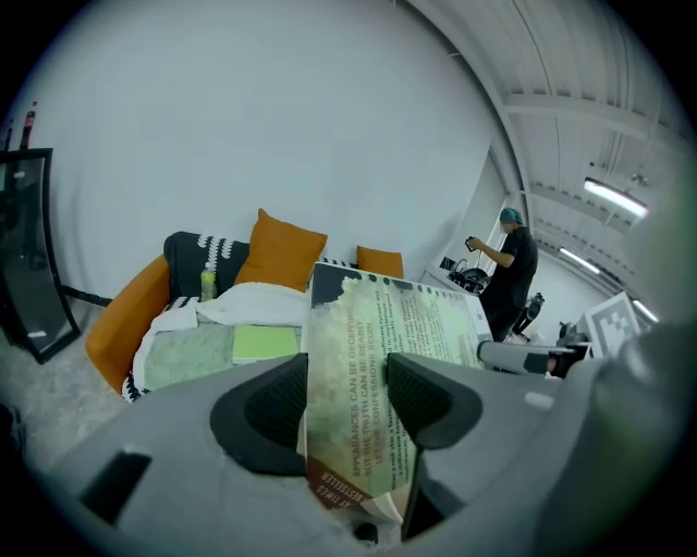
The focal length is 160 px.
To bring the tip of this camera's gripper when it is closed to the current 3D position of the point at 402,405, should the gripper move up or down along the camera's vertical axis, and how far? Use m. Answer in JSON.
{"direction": "down", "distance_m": 0.019}

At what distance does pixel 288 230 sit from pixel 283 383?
2.500ft

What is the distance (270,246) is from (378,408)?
2.407 feet

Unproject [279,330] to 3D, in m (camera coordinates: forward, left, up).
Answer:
(0.631, 0.287, -0.229)

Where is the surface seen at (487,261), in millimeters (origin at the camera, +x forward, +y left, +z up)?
(2545, -2606, 252)

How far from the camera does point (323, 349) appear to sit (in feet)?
0.32

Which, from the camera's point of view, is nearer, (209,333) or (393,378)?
(393,378)

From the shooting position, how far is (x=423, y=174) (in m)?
1.05

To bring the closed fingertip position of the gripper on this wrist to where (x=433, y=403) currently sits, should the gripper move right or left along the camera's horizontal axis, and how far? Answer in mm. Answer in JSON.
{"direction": "right", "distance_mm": 26}

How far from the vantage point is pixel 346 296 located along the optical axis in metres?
0.11

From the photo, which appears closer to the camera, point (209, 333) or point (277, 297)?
point (209, 333)

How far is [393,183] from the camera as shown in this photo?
3.256 feet

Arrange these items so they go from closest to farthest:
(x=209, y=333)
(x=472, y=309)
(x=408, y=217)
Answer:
(x=472, y=309) → (x=209, y=333) → (x=408, y=217)

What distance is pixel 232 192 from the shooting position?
0.65 m

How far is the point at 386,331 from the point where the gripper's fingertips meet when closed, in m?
0.02

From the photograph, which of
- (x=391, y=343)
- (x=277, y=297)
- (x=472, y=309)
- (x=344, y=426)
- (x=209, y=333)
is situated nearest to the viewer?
(x=344, y=426)

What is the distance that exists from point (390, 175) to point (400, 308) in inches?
43.25

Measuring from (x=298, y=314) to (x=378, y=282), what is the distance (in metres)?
0.68

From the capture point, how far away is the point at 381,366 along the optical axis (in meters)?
0.10

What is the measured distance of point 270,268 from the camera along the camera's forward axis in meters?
0.68

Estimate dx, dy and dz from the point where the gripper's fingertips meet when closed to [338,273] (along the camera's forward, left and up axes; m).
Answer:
(0.009, 0.016, 0.054)

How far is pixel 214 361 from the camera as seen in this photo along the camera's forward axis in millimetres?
417

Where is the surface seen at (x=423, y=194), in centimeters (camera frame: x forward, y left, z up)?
(113.3, -57.5, 62.8)

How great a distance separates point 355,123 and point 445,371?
1.10 meters

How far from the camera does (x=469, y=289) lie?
1343 mm

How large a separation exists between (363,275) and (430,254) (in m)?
1.60
